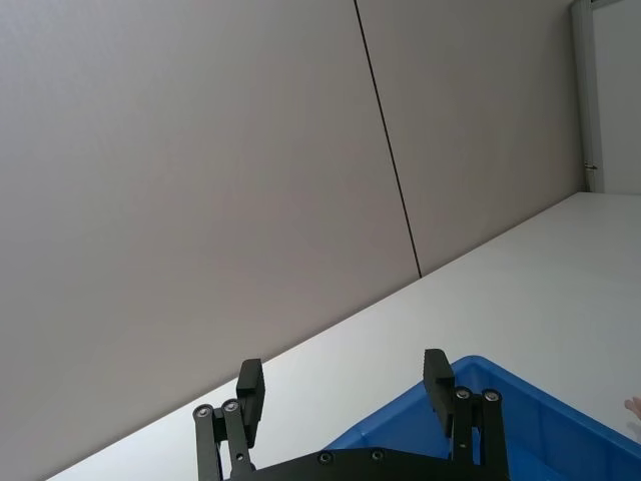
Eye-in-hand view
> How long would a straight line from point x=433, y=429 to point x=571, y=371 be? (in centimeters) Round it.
17 cm
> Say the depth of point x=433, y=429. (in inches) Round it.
13 in
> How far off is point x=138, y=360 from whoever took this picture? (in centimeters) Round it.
48 cm
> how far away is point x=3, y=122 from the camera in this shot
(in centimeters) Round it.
39 cm
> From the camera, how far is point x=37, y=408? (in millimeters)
435 mm
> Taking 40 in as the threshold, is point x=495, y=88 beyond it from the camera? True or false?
False
